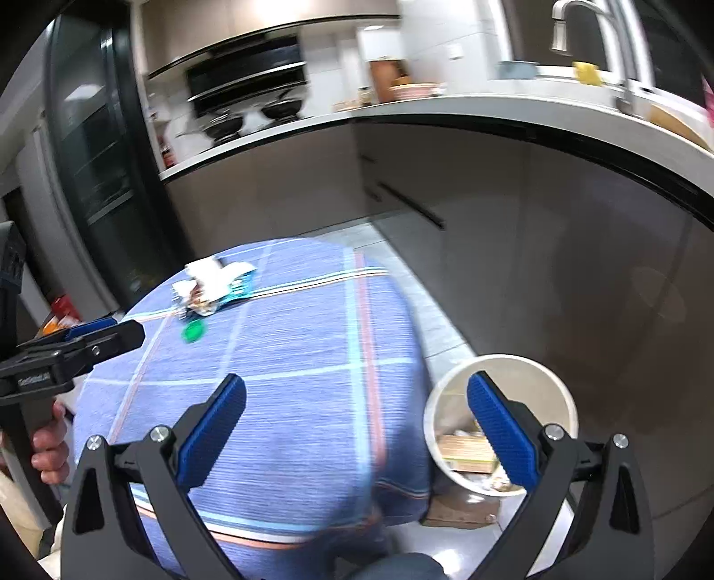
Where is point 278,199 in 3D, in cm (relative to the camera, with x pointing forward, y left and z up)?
(158.4, 50.5, 59.3)

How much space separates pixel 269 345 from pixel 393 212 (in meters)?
1.092

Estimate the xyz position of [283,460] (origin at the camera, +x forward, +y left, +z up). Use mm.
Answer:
(181, 60, -129)

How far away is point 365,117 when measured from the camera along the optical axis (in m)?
1.142

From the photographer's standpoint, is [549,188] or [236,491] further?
[549,188]

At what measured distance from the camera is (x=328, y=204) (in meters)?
1.688

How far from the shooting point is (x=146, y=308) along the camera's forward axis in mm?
406

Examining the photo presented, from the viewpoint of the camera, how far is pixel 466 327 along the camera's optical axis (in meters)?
0.871

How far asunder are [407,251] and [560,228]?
89.0 cm

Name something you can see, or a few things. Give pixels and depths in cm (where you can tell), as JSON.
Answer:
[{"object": "tall dark glass door", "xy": [103, 179]}, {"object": "white bin", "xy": [539, 394], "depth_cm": 30.1}]

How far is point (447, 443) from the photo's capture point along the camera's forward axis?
358mm

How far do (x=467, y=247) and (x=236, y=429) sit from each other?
2.318 ft

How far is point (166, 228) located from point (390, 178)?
138.6 cm

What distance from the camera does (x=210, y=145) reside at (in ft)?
5.392

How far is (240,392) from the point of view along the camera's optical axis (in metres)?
0.100

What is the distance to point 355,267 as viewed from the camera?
37.8 cm

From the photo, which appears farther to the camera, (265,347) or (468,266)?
(468,266)

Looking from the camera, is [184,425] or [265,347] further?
[265,347]
